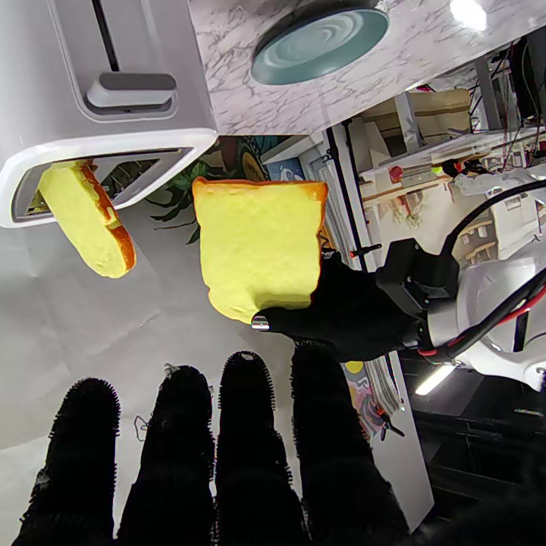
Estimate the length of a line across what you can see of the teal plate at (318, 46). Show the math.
Real size ~ 18.0 cm
Edges: (251, 69), (388, 24)
Apparent size = sqrt((388 - 251)**2 + (69 - 24)**2) = 144 px
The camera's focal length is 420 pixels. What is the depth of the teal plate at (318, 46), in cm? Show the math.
Distance from the camera = focal length * real size / apparent size = 420 * 18.0 / 144 = 52.5 cm
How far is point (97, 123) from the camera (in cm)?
21.3
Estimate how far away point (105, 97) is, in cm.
20.6
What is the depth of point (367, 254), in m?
1.527
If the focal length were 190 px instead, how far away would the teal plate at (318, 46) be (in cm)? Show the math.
Distance from the camera = focal length * real size / apparent size = 190 * 18.0 / 144 = 23.8 cm
